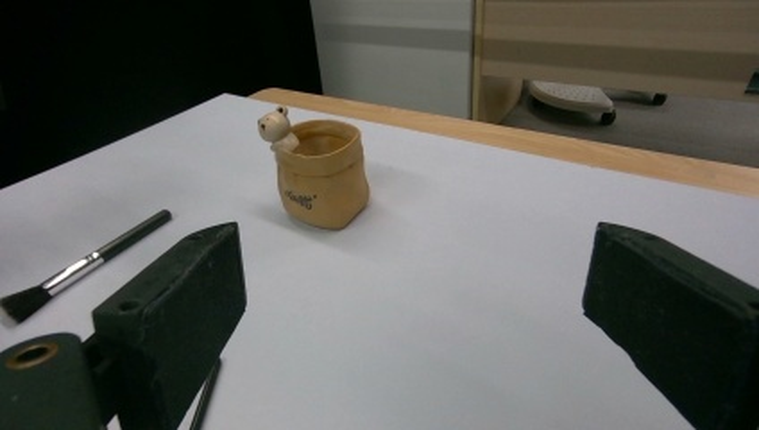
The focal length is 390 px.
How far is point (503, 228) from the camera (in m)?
0.334
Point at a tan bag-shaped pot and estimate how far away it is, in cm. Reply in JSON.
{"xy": [323, 183], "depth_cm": 32.2}
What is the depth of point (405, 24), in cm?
150.6
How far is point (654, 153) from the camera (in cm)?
44.1
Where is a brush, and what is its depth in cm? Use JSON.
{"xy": [22, 303], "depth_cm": 30.0}
